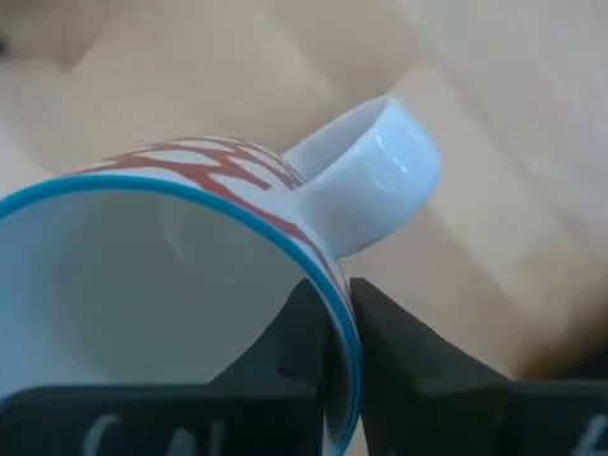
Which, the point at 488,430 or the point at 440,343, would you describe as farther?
the point at 440,343

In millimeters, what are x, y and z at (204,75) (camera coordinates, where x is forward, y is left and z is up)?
(208, 50, 77)

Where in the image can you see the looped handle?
(375, 171)

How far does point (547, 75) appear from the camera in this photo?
20.4 cm

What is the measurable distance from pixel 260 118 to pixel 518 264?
0.162 m

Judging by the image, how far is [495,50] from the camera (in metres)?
0.201

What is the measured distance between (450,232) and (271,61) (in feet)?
0.429

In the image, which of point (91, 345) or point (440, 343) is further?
point (91, 345)

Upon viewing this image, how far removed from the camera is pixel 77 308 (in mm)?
117

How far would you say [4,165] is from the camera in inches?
8.77

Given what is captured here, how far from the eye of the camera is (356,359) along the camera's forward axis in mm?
80

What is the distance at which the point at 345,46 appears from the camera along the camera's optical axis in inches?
7.96

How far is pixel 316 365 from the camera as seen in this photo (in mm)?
62

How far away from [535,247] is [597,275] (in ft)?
0.129

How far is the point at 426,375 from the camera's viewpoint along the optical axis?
5.7cm

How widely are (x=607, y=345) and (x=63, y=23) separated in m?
0.326

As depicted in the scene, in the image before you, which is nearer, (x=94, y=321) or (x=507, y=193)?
(x=94, y=321)

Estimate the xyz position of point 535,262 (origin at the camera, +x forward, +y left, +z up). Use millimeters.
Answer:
(227, -129, -19)
